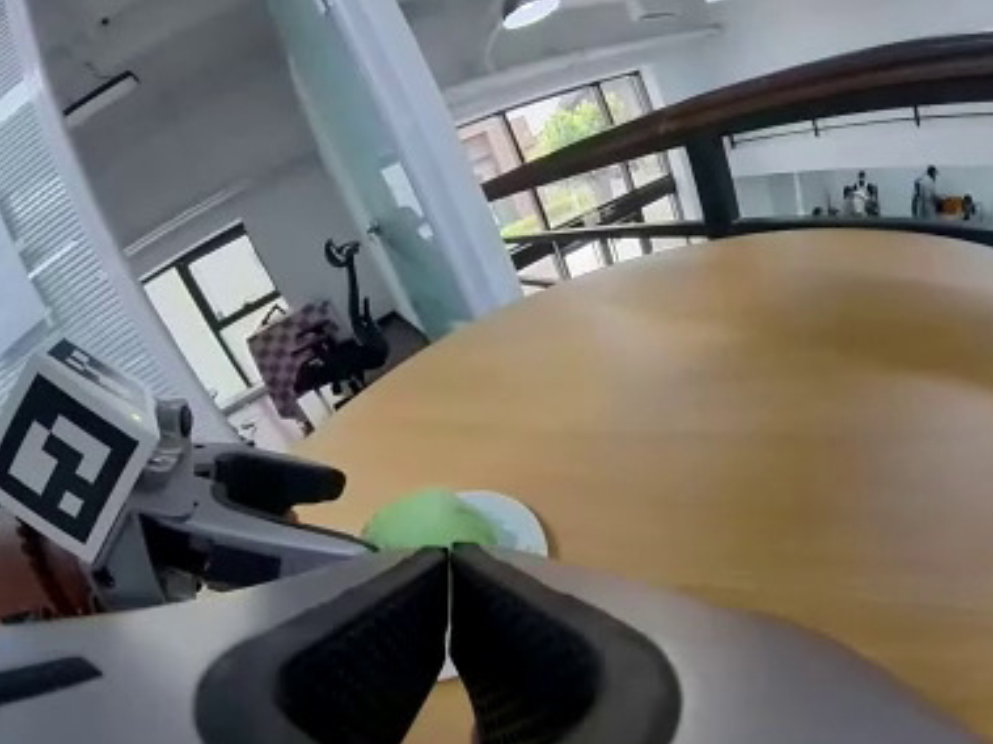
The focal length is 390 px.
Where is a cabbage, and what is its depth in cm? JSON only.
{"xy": [430, 520], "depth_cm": 23.9}
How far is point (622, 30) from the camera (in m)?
4.017
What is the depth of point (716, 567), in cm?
18.2
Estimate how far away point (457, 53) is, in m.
3.514
